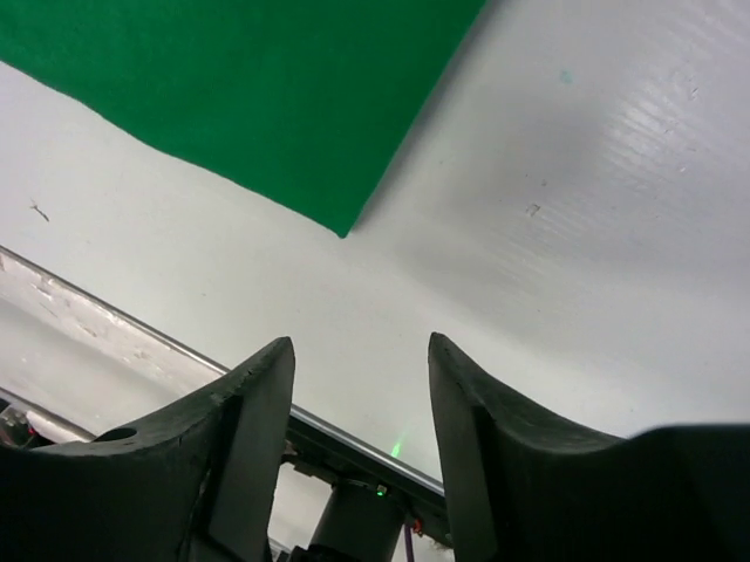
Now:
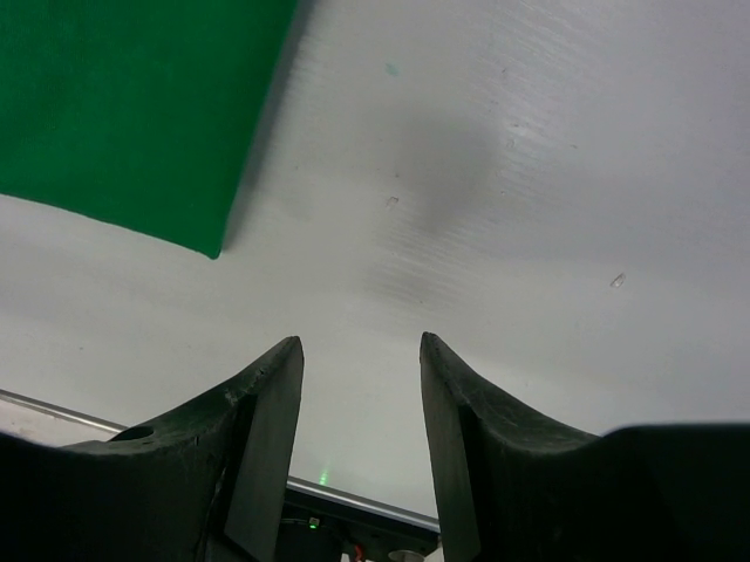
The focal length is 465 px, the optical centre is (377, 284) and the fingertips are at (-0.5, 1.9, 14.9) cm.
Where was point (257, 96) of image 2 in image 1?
[421, 92]
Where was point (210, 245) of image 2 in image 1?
[341, 225]
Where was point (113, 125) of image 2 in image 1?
[277, 105]
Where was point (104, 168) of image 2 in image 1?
[261, 142]
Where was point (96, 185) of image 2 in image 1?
[250, 157]
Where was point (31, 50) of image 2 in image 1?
[220, 31]
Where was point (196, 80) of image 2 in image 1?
[365, 70]
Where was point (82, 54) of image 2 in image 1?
[264, 37]
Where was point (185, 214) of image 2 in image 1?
[326, 195]
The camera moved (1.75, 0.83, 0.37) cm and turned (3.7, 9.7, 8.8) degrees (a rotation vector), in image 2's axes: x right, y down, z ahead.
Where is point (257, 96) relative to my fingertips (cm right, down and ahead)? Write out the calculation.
In image 1: (421, 92)
Lens distortion: small
Corrected for the turn = (421, 92) rotated by (-3.7, -9.7, -8.8) degrees = (315, 127)
Shift in x = 315 - 257 = 58 px
Pixels from centre = 315 - 377 = -62 px
Depth = (focal length × move right - pixels from centre × move ahead) / shift = (465 × 1.75 - (-62) × 0.37) / 58 = (813.75 - (-22.94)) / 58 = 836.69 / 58 = 14.4 cm
Right of the camera = (x - centre x) × depth / focal length = (257 - 377) × 14.4 / 465 = -3.7 cm
Down from the camera = (y - centre y) × depth / focal length = (96 - 284) × 14.4 / 465 = -5.8 cm
From the fingertips = (right, down, depth) - fingertips = (-3.7, -5.8, 14.4) - (-0.5, 1.9, 14.9) = (-3.2, -7.7, -0.5) cm
Between the fingers? no
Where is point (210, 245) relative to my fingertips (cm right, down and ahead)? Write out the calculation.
In image 1: (341, 225)
Lens distortion: small
Corrected for the turn = (341, 225) rotated by (-3.7, -9.7, -8.8) degrees = (254, 266)
Shift in x = 254 - 210 = 44 px
Pixels from centre = 254 - 377 = -123 px
Depth = (focal length × move right - pixels from centre × move ahead) / shift = (465 × 1.75 - (-123) × 0.37) / 44 = (813.75 - (-45.51)) / 44 = 859.26 / 44 = 19.5 cm
Right of the camera = (x - centre x) × depth / focal length = (210 - 377) × 19.5 / 465 = -7.0 cm
Down from the camera = (y - centre y) × depth / focal length = (245 - 284) × 19.5 / 465 = -1.6 cm
From the fingertips = (right, down, depth) - fingertips = (-7.0, -1.6, 19.5) - (-0.5, 1.9, 14.9) = (-6.5, -3.5, 4.6) cm
Between the fingers? no
